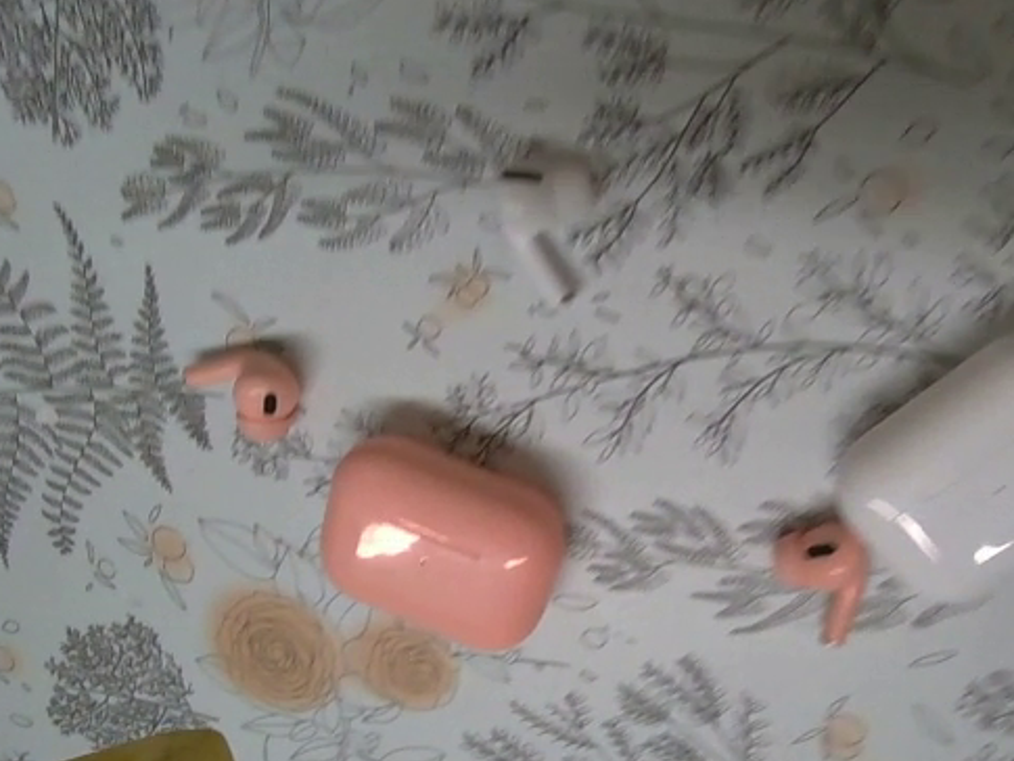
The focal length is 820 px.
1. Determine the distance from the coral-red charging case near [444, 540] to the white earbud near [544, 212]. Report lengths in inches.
3.1 inches
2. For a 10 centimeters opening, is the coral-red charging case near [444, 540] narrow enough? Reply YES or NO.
YES
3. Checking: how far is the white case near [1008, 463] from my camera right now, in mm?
164 millimeters
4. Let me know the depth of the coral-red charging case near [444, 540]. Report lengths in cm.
19.1 centimeters
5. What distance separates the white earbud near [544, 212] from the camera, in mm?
177 millimeters
